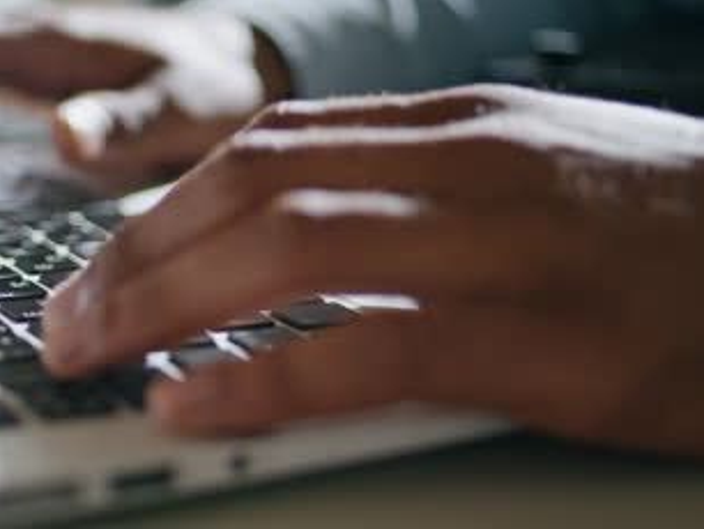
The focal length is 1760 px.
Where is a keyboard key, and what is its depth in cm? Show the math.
Pixel: (67, 403)
Opposite edges: (21, 399), (116, 405)
Size in pixels = √((116 - 21)² + (405 - 399)²) = 95 px
True size ≈ 2.3 cm
Distance from the camera = focal length × true size / size in pixels = 1760 × 2.3 / 95 = 42.6 cm
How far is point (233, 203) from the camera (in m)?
0.441
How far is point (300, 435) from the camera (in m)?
0.417
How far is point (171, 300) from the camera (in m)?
0.433
